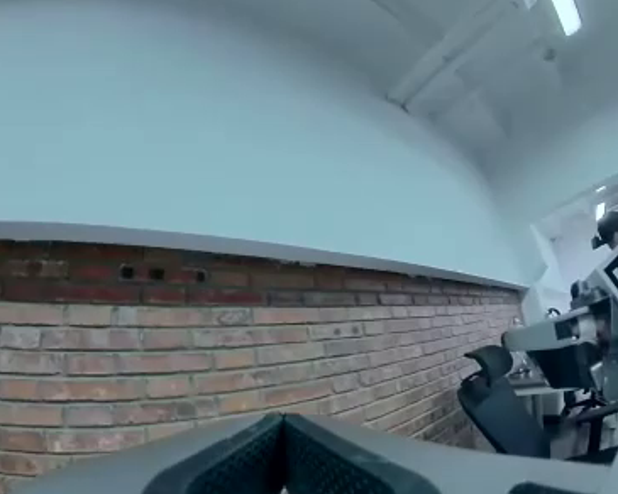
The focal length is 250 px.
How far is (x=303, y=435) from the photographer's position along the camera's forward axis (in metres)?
0.080

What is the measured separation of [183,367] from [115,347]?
0.566 ft

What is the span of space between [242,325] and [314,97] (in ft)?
3.568

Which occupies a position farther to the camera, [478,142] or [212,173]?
[478,142]

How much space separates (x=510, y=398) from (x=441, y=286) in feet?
2.174

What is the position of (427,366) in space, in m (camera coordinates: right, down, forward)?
(0.542, 0.513, 1.017)

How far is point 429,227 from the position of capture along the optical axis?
4.087 feet

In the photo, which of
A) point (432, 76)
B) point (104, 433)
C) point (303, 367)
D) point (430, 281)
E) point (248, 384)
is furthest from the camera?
point (432, 76)

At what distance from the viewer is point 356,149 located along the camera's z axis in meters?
1.156

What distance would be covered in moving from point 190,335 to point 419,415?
0.935 metres

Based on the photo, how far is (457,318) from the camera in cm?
132.6

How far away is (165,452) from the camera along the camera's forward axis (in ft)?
0.197

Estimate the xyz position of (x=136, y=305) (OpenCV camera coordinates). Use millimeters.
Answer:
(-427, 134, 536)

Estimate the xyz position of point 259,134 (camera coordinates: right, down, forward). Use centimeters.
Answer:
(-15.9, -38.7, 84.5)

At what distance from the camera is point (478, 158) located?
9.314 ft

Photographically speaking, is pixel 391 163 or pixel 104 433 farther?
pixel 391 163

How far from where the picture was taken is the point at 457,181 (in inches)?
73.98

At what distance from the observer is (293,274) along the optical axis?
0.835 meters

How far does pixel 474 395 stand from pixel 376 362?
437mm

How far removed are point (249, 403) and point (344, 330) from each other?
0.409 meters

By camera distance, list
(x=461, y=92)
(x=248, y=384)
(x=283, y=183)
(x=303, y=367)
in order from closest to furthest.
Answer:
(x=248, y=384) < (x=303, y=367) < (x=283, y=183) < (x=461, y=92)

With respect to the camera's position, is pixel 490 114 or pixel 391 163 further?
pixel 490 114

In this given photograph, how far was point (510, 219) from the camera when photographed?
8.053 ft
